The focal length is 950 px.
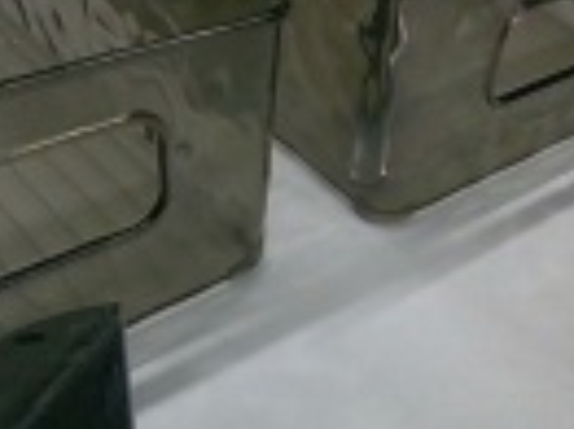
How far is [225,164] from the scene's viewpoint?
0.228 m

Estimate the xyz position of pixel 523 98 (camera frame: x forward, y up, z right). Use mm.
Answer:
(283, 35, 72)

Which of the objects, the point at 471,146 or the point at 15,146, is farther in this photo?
the point at 471,146

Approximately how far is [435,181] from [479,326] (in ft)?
0.162

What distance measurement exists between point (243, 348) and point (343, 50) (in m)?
0.083

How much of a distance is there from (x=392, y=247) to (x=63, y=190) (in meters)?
0.093

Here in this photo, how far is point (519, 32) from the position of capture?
1.216 feet

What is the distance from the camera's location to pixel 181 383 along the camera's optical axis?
229 mm

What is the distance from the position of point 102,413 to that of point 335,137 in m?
0.194

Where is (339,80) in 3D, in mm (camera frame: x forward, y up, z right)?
(264, 36, 15)

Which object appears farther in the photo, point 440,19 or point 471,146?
point 471,146

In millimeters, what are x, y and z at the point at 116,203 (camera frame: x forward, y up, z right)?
(274, 3, -46)

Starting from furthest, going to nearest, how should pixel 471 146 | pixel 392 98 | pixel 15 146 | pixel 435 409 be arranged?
pixel 471 146
pixel 392 98
pixel 435 409
pixel 15 146

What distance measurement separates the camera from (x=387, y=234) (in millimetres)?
275

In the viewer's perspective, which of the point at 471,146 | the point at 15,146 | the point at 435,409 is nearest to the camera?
the point at 15,146

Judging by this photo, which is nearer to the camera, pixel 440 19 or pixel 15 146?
pixel 15 146

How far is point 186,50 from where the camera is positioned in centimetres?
20.0

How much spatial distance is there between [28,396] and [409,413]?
0.156 metres

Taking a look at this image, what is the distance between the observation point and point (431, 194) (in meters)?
0.281

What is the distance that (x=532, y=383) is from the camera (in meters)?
0.234

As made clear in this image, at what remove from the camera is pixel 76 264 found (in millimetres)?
215

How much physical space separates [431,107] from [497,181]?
5.3 cm

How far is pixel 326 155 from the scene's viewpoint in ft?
0.931
